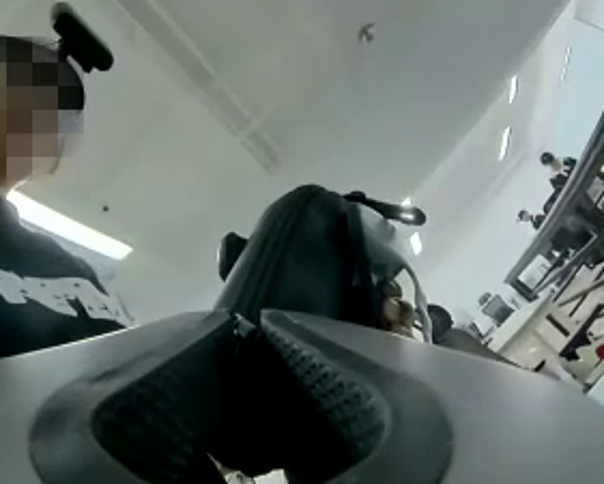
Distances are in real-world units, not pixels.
Question: distance the spot at 155,158 and the spot at 177,272
Answer: 1.49 m

Question: distance the spot at 267,37 and the spot at 433,78
Answer: 1.89 m

Question: distance the spot at 342,125 and the spot at 456,110
Answer: 1.24 m

Question: Tell me the distance from the viewpoint to the spot at 267,37.
Answer: 2.60 m

Question: Would you say the spot at 177,272 lies more than 9 m from where the camera is? Yes or no?
Answer: No

Question: How far into the scene is the spot at 155,158, counting from the camera?
Answer: 2.70 m

